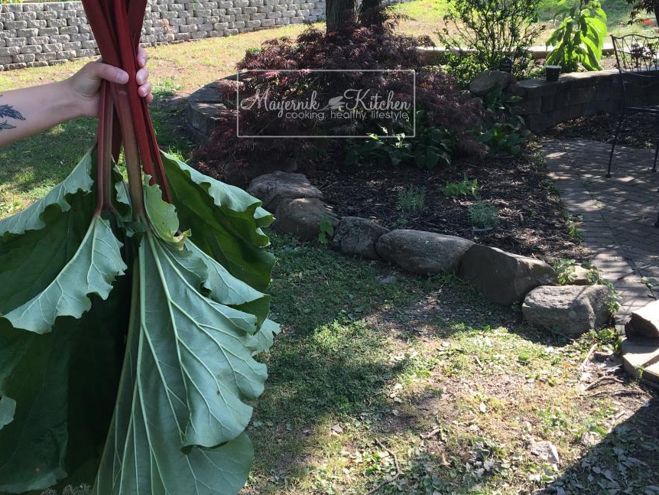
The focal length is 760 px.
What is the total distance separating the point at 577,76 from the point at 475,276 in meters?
4.57

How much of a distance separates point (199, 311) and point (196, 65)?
30.6ft

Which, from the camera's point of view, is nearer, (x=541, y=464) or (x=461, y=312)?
(x=541, y=464)

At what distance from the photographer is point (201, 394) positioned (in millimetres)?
1480

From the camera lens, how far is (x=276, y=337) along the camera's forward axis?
383 cm

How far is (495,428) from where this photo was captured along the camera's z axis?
325cm

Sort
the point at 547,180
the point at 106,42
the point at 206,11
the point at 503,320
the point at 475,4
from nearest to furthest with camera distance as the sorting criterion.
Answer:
the point at 106,42
the point at 503,320
the point at 547,180
the point at 475,4
the point at 206,11

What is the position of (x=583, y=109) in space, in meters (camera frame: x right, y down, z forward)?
(2.77, -1.52, 8.34)

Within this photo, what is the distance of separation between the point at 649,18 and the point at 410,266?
1111 centimetres

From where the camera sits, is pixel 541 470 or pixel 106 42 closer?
pixel 106 42

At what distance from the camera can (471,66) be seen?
8.66m

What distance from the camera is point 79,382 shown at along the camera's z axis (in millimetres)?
1576

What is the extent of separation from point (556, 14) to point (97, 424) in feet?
32.2

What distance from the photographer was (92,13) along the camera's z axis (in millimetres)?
1448

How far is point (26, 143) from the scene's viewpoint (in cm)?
702

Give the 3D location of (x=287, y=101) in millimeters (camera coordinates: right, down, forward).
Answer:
(-346, -1190, 6093)

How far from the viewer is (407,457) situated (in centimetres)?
305

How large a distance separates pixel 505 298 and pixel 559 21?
29.1 feet

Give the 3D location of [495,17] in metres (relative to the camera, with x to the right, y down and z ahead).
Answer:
(1.85, -2.57, 8.40)

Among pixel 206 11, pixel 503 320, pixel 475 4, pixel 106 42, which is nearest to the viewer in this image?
pixel 106 42

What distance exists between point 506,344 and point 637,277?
3.99 feet

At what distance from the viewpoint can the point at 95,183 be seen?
1.56m

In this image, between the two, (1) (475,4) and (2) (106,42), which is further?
(1) (475,4)
